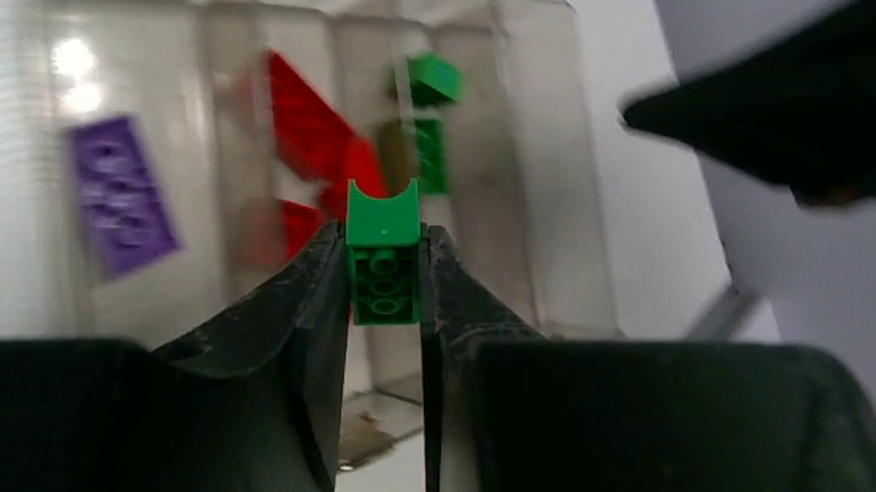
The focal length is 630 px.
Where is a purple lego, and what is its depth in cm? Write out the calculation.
Pixel: (122, 208)
Opposite edges: (91, 125), (144, 266)
Apparent span = sqrt((144 - 91)**2 + (266 - 125)**2) = 151 px
True span ~ 6.2 cm
Distance from the camera = focal length * true span / apparent span = 630 * 6.2 / 151 = 25.9 cm
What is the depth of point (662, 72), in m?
0.612
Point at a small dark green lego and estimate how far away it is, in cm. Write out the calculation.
Pixel: (383, 226)
Opposite edges: (383, 199), (383, 324)
Apparent span = 324 - 199 = 125 px
True span ~ 2.7 cm
Distance from the camera = focal length * true span / apparent span = 630 * 2.7 / 125 = 13.6 cm
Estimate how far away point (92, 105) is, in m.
0.278
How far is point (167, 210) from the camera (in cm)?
27.0
